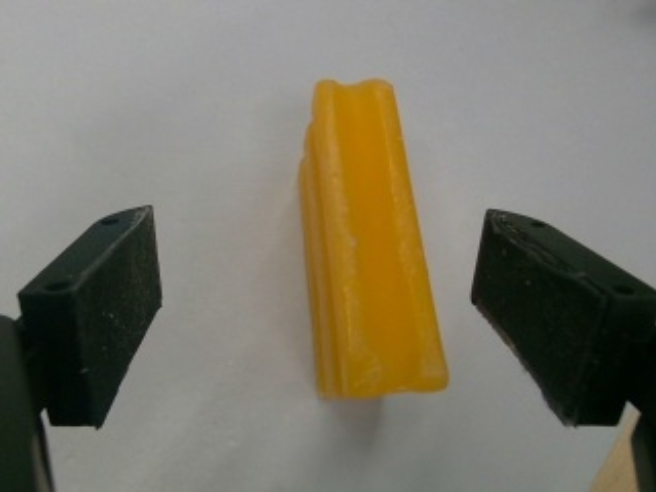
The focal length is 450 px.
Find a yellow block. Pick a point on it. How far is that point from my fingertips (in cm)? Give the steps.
Where the fingertips would meet: pixel (308, 226), depth ≈ 10.8 cm
Yellow block: pixel (380, 359), depth ≈ 13.3 cm
Forward = object depth - fingertip depth = 13.3 - 10.8 = 2.5 cm
Right of the fingertips ≈ 2.2 cm
Down from the fingertips ≈ 3.8 cm
Straight-line distance = √(forward² + right² + down²) = √(2.5² + 2.2² + 3.8²) = 5.1 cm
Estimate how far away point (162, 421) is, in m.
0.179
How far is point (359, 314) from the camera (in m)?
0.136
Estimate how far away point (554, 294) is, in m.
0.079
